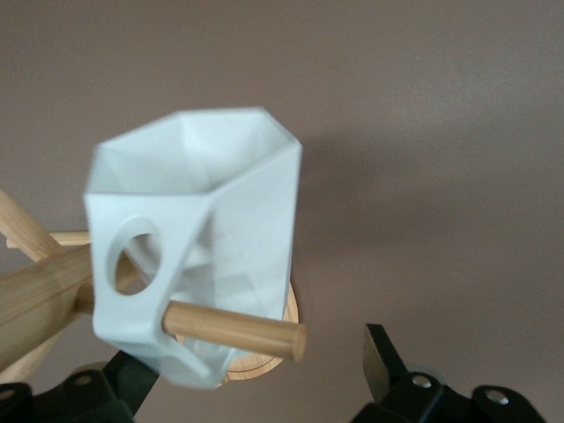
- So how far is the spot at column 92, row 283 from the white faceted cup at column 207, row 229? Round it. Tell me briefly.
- Looks like 5 centimeters.
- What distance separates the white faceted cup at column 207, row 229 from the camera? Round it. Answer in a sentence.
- That's 11 centimeters.
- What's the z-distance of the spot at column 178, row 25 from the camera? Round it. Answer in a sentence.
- I'd say 35 centimeters.
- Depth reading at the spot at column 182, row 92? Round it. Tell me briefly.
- 35 centimeters or so.
